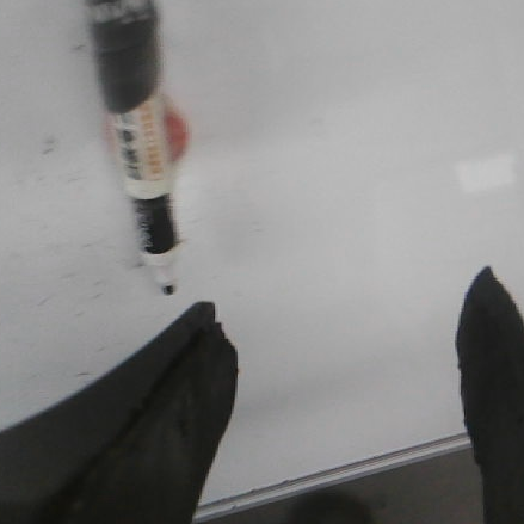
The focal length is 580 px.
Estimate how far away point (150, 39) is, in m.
0.186
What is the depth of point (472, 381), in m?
0.112
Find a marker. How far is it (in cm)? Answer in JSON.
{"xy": [123, 19], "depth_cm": 17.5}
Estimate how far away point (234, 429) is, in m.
0.357
